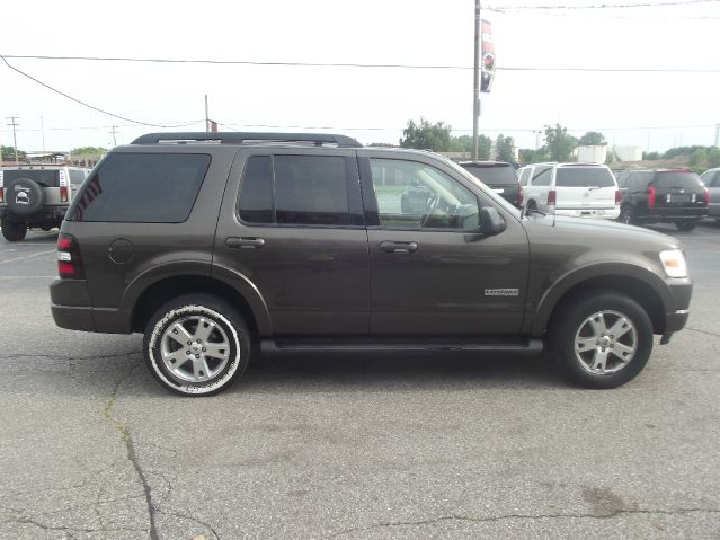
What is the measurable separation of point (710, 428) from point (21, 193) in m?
14.6

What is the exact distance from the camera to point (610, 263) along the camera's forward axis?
4.49 m

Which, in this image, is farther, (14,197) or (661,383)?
(14,197)

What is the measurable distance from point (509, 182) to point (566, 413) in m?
10.4

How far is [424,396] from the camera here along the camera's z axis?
4547 mm

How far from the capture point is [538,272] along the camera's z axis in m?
4.52

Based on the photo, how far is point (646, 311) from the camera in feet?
15.8

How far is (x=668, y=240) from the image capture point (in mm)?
4725

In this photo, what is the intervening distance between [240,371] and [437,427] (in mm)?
1555

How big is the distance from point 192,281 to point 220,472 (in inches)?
66.0

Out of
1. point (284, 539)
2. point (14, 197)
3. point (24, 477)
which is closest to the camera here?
point (284, 539)

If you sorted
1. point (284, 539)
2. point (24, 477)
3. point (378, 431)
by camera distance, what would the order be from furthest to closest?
point (378, 431)
point (24, 477)
point (284, 539)

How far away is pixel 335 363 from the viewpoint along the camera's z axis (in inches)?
211

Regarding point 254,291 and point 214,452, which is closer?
point 214,452

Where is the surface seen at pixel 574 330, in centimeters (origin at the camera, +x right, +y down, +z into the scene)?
(162, 46, 458)

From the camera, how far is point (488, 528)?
2.85m

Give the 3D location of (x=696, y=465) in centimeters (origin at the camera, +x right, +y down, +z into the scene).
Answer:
(191, 111, 345)

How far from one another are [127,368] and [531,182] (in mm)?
13145

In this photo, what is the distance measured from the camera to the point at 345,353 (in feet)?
16.9

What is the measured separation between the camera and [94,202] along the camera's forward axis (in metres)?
4.52

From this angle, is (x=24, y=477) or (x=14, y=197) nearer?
(x=24, y=477)

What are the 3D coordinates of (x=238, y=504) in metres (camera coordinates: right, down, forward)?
(-0.62, 1.19, 3.07)

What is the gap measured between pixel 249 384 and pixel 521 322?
7.15 feet
